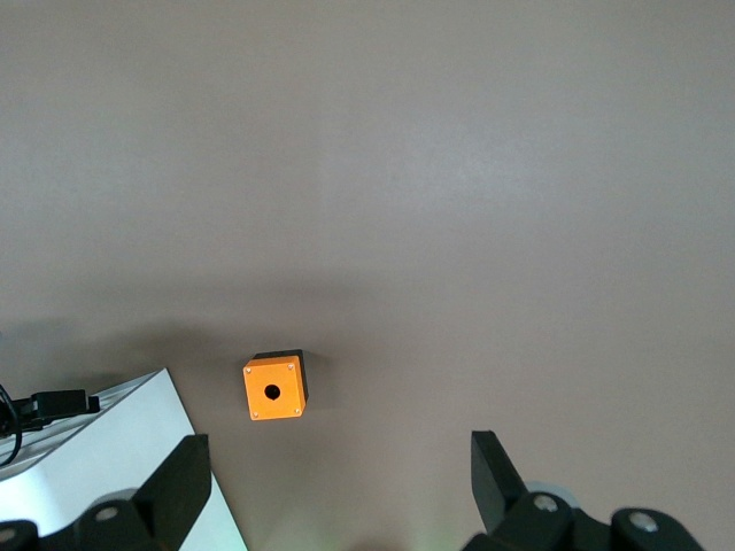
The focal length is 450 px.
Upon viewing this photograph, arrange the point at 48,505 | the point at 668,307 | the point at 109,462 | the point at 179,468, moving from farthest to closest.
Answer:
the point at 668,307 > the point at 109,462 > the point at 48,505 > the point at 179,468

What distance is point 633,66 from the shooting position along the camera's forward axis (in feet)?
1.932

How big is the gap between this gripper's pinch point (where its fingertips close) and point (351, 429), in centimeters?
53.8

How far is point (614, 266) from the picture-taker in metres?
0.627

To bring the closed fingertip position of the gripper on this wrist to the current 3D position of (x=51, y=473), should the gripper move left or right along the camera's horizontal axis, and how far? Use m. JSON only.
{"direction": "left", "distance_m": 0.289}

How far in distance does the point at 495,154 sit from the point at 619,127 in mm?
171

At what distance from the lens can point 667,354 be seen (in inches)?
25.27

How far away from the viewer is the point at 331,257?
638 mm

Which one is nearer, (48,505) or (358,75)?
(48,505)

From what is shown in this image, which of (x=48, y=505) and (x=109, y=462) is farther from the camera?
(x=109, y=462)

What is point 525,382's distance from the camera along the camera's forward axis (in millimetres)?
655

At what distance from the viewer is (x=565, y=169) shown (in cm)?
61.1

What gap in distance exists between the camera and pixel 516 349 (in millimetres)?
648

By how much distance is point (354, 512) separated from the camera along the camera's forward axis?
692 millimetres

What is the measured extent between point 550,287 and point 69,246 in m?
0.702

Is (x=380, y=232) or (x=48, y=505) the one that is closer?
(x=48, y=505)

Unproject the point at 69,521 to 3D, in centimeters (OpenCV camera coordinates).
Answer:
(-28.4, 23.1, 41.5)

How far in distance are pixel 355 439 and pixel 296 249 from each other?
300 millimetres

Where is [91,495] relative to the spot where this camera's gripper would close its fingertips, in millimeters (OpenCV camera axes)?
(-273, 162, 284)

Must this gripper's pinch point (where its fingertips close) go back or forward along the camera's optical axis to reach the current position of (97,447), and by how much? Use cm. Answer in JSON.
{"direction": "forward", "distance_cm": 31.3}

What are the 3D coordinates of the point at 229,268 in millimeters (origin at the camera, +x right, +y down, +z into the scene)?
(-204, -14, 644)

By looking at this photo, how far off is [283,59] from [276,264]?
28.2 cm

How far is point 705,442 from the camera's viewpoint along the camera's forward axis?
2.161ft

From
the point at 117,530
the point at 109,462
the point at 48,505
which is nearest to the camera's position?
the point at 117,530

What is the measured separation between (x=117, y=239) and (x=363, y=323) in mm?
378

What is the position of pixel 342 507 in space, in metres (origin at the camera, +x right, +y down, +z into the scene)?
(-0.043, 0.361, 0.692)

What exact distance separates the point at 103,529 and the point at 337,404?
586 mm
